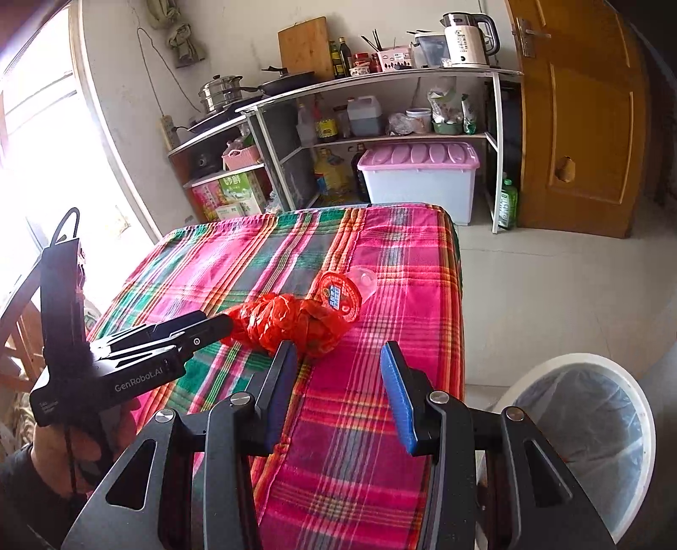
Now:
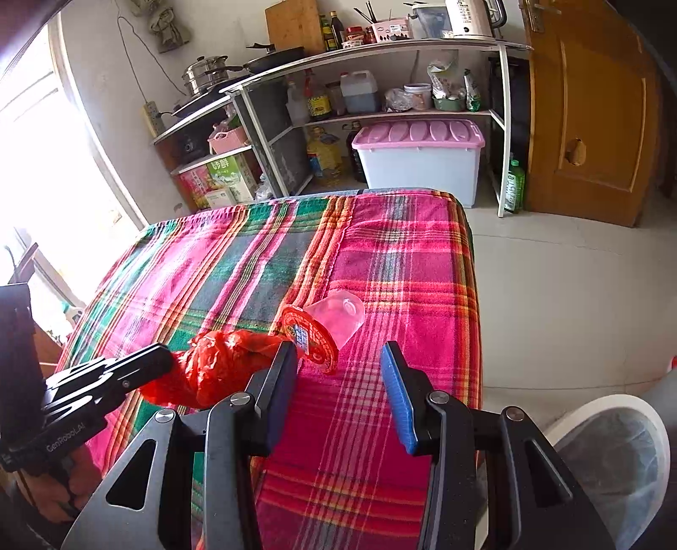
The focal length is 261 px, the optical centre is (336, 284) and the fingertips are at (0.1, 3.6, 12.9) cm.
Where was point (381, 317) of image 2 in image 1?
[388, 288]
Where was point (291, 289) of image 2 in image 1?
[320, 272]
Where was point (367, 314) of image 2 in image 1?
[378, 286]
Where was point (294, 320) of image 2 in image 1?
[325, 289]
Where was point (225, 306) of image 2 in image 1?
[265, 286]
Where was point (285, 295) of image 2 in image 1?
[316, 276]
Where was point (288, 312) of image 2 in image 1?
[320, 286]
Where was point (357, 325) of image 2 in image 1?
[371, 292]
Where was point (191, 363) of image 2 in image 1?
[250, 320]
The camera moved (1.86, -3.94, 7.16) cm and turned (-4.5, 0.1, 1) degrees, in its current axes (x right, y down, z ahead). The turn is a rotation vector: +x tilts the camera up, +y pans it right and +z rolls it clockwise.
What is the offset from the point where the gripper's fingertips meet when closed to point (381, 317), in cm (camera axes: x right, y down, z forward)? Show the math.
Match in image 1: (388, 288)
Lens distortion: small
Without the rotation = (388, 288) rotated by (4.5, -0.1, -1) degrees = (388, 267)
Disparity in y = 267 - 317 = -50 px
Pixels from centre = 267 - 284 = -17 px
Depth = (focal length × move down - pixels from centre × move ahead) / disparity = (261 × (-3.94) - (-17) × 7.16) / (-50) = (-1028.34 - (-121.72)) / (-50) = -906.62 / (-50) = 18.1 cm
Right of the camera = (x - centre x) × depth / focal length = (381 - 336) × 18.1 / 261 = 3.1 cm
Down from the camera = (y - centre y) × depth / focal length = (317 - 284) × 18.1 / 261 = 2.3 cm
Offset = (right, down, depth) - fingertips = (3.1, 2.3, 18.1) - (0.1, 3.6, 12.9) = (3.0, -1.3, 5.2) cm
Between the fingers? no
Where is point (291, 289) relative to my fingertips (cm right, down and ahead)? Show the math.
Match in image 1: (320, 272)
Lens distortion: small
Without the rotation = (320, 272) rotated by (4.5, -0.1, -1) degrees = (319, 252)
Disparity in y = 252 - 289 = -37 px
Pixels from centre = 252 - 284 = -32 px
Depth = (focal length × move down - pixels from centre × move ahead) / disparity = (261 × (-3.94) - (-32) × 7.16) / (-37) = (-1028.34 - (-229.12)) / (-37) = -799.22 / (-37) = 21.6 cm
Right of the camera = (x - centre x) × depth / focal length = (291 - 336) × 21.6 / 261 = -3.7 cm
Down from the camera = (y - centre y) × depth / focal length = (289 - 284) × 21.6 / 261 = 0.4 cm
Offset = (right, down, depth) - fingertips = (-3.7, 0.4, 21.6) - (0.1, 3.6, 12.9) = (-3.8, -3.2, 8.7) cm
Between the fingers? no
